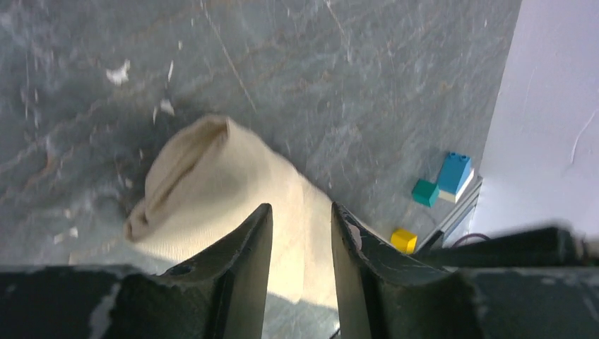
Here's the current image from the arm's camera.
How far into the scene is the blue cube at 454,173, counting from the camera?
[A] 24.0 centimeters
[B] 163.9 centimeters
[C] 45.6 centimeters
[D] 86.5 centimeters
C
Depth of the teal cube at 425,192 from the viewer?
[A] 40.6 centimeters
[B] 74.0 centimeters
A
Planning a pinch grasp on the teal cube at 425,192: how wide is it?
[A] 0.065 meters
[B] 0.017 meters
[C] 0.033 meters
C
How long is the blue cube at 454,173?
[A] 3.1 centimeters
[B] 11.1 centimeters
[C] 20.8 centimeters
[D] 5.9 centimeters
D
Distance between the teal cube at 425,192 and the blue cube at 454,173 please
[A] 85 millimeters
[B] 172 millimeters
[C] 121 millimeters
A
